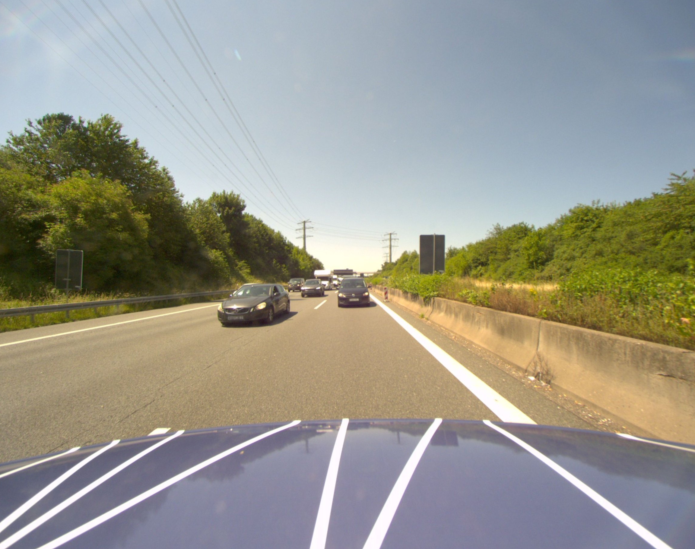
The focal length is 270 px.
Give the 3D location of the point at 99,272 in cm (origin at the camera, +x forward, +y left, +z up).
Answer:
(1753, 1592, 10)

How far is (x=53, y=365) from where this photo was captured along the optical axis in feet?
18.9

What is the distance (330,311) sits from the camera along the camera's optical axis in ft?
45.4

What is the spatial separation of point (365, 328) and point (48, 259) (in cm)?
1984

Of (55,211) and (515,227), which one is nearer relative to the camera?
(55,211)

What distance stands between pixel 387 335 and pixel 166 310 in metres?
15.5

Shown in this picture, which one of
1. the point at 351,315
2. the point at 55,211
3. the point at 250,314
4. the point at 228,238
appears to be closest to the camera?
the point at 250,314

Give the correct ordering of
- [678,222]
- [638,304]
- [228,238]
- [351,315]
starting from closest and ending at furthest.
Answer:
[638,304]
[351,315]
[678,222]
[228,238]

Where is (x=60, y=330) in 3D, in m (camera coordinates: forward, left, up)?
(10.41, 11.01, -2.16)

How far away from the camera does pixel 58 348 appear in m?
7.39

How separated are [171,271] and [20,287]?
13.5m

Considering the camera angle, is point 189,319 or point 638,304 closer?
point 638,304

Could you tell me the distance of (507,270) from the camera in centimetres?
4428

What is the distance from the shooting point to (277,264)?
66.6m

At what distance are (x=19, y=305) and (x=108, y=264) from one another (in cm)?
667

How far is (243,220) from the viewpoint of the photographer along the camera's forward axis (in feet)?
167

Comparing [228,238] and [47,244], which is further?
[228,238]

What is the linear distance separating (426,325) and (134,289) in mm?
22581

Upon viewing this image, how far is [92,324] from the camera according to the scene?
38.2ft

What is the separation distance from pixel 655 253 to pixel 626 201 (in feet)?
74.9

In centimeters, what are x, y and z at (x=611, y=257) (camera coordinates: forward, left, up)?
(2720, -2596, 161)

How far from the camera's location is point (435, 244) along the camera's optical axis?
1384 centimetres

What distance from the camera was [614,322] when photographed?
3.55 m
